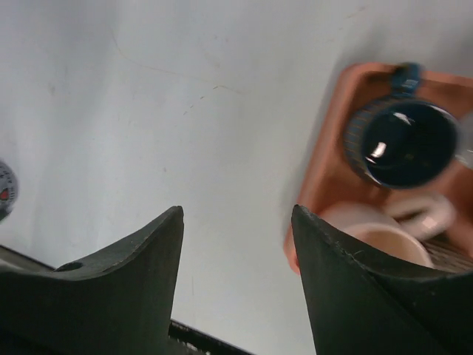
### Gust hitting the large cream mug near <373, 225> on its outward-facing side: would it move right or left in the photo?
left

### Someone sees this photo reflected in a mirror. Which half, right or left, should they look at to find the blue-grey mug near <401, 138>?
left

